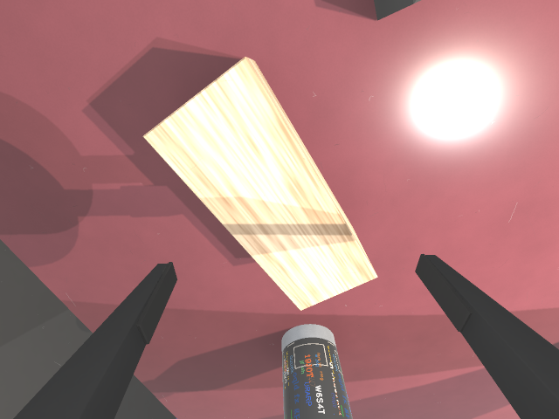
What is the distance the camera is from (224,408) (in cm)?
34.7

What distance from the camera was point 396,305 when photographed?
25.0 centimetres

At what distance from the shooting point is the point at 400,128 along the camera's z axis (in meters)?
0.16

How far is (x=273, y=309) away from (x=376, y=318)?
10.8 cm

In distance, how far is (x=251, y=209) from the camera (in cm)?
12.6

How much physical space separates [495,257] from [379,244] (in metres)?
0.11

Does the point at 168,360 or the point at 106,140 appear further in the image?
the point at 168,360

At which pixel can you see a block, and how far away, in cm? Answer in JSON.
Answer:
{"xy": [263, 185], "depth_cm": 11.9}

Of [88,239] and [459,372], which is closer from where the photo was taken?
[88,239]

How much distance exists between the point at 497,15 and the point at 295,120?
0.12 metres

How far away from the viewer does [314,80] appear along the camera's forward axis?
0.487 feet

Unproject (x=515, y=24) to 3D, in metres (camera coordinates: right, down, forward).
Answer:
(0.131, -0.102, 0.137)

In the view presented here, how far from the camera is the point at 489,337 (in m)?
0.08

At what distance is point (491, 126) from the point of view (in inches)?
6.45

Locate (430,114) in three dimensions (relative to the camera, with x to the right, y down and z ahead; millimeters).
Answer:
(97, -61, 159)

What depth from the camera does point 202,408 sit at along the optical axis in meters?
0.35

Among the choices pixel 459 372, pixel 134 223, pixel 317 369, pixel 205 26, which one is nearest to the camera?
pixel 205 26
